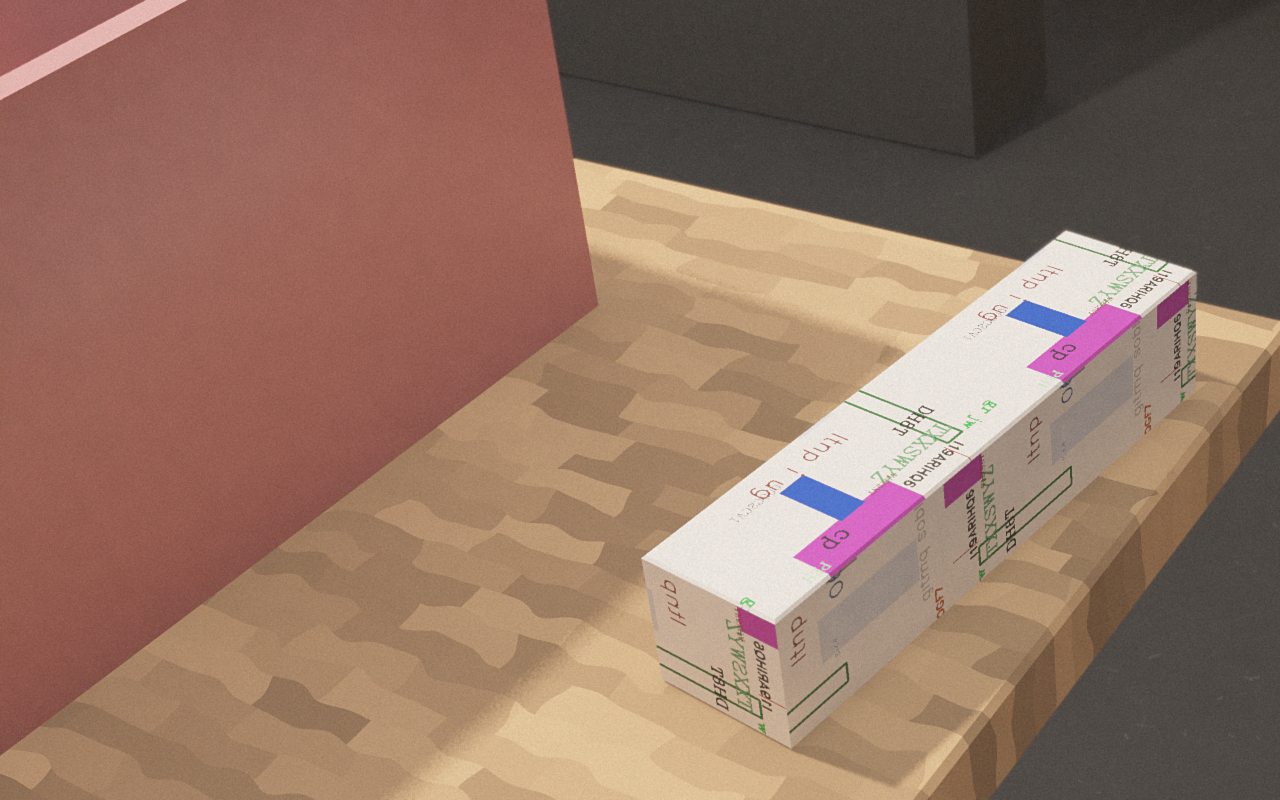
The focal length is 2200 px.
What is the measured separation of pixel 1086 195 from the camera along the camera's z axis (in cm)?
209.6

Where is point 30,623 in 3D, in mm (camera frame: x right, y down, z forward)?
(-165, 60, 594)

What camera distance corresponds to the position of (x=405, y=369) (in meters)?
0.682

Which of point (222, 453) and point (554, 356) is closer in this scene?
point (222, 453)

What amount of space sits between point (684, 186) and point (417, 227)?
16.5cm

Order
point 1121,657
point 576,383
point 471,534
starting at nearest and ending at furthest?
point 471,534 → point 576,383 → point 1121,657

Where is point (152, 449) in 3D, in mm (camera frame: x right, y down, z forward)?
(-135, 14, 611)

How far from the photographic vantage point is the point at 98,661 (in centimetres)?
61.7

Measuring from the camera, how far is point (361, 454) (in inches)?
26.67

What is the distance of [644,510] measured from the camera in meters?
0.651

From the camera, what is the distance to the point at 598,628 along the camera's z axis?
0.609 meters

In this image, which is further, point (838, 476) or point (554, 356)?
point (554, 356)

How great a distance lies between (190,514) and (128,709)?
0.191 feet

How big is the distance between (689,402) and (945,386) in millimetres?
111

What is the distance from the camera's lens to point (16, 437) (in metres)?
0.573

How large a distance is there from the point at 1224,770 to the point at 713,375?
2.890 feet

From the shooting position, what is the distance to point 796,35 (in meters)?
2.228
